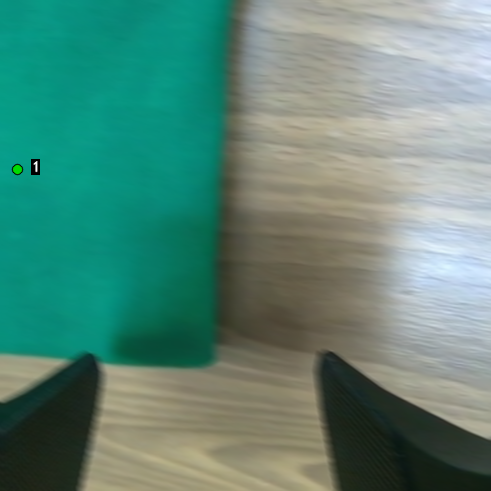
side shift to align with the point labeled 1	left by 5.7 cm
